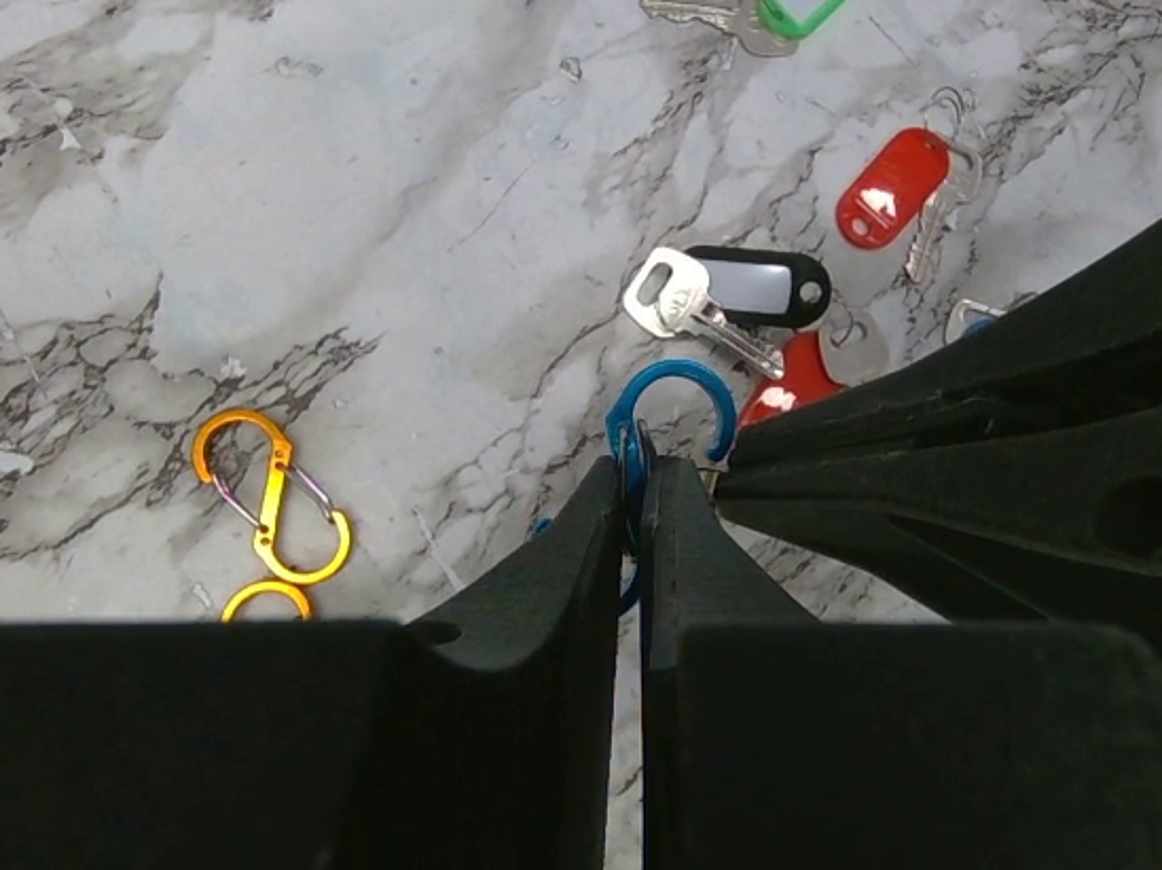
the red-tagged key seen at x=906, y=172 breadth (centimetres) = 2
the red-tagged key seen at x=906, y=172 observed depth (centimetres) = 27
